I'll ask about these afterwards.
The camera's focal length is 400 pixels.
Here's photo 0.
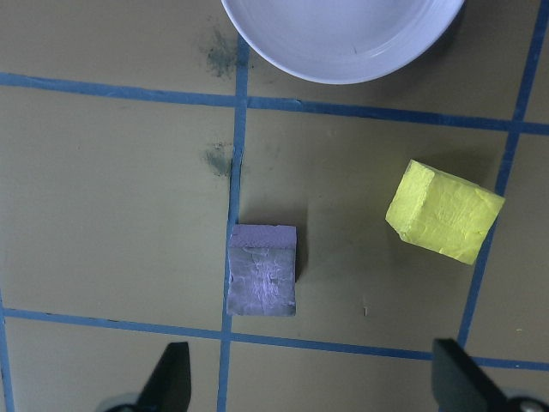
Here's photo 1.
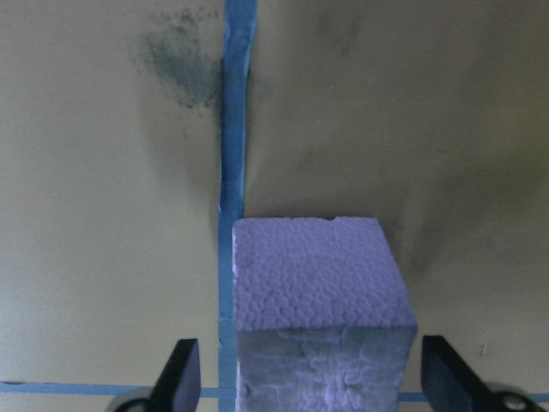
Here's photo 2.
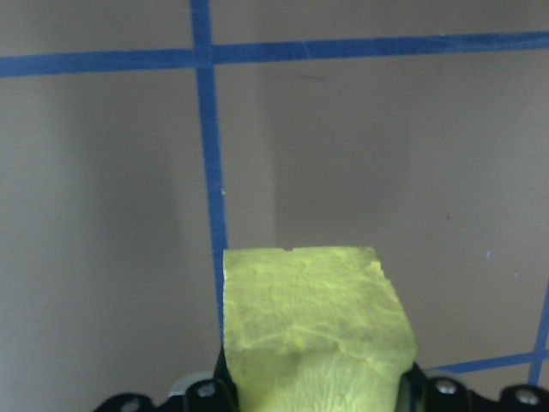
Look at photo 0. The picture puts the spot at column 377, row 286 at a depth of 0.39 metres.
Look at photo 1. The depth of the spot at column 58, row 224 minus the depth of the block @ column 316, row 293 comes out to 0.04 metres.
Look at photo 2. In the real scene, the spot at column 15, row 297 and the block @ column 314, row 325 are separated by 0.21 metres, point to point.
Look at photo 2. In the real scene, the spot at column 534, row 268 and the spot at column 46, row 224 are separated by 0.33 metres, point to point.
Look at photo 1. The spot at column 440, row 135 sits 0.15 metres from the camera.
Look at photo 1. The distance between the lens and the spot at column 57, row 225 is 0.16 metres.
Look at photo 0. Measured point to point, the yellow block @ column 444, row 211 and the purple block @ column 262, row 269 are 0.15 metres apart.
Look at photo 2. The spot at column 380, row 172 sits 0.25 metres from the camera.
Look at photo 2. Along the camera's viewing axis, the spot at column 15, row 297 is 0.24 metres out.
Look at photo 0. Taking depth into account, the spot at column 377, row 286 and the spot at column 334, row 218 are 0.08 metres apart.
